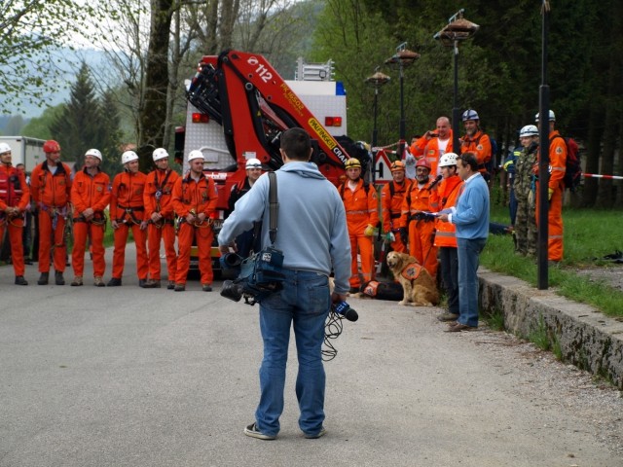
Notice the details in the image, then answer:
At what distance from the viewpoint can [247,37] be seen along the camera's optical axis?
44.6m

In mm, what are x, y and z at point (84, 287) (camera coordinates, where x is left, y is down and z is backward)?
(3457, 822, -15430)

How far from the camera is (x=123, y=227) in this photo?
15.8m

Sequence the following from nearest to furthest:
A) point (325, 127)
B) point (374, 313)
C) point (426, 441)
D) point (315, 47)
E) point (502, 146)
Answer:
1. point (426, 441)
2. point (374, 313)
3. point (325, 127)
4. point (502, 146)
5. point (315, 47)

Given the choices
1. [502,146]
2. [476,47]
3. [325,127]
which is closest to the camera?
[325,127]

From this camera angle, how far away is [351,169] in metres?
15.3

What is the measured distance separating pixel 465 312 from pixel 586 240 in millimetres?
7515

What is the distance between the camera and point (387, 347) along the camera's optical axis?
10086mm

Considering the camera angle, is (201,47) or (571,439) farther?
(201,47)

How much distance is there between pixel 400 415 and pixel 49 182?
1020 centimetres

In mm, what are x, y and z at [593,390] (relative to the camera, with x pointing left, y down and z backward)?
(-2222, 1240, -8000)

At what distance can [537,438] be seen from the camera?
6609 millimetres

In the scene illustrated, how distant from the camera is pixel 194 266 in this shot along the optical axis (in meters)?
17.1

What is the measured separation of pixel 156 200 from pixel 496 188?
81.1 feet

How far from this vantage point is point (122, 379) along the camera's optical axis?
27.0 ft

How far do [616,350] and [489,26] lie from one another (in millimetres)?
28807

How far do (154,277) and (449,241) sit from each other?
5507 mm

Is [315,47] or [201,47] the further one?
[315,47]

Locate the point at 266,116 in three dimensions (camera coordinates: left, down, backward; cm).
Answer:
(74, -192, -1656)

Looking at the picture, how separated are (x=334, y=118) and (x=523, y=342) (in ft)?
26.8

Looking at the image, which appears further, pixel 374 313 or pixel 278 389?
pixel 374 313

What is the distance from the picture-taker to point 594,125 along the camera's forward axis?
125 feet

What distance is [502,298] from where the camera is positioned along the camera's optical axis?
11477 millimetres
